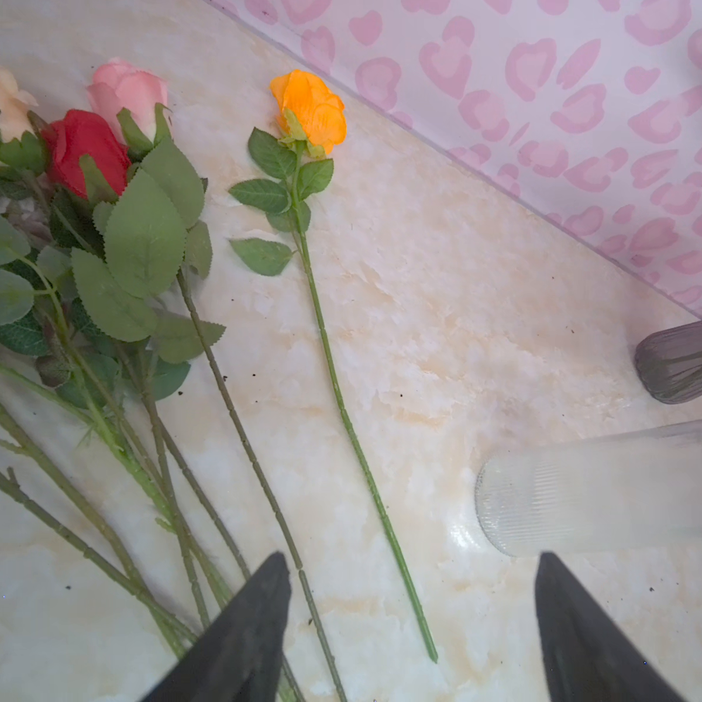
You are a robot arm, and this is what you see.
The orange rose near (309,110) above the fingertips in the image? Yes.
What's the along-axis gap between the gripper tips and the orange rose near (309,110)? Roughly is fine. 36 cm more.
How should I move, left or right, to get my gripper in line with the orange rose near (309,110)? The answer is left.
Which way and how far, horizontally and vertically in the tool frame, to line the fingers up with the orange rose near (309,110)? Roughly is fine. It's 9 cm to the left and 11 cm up in the gripper's frame.
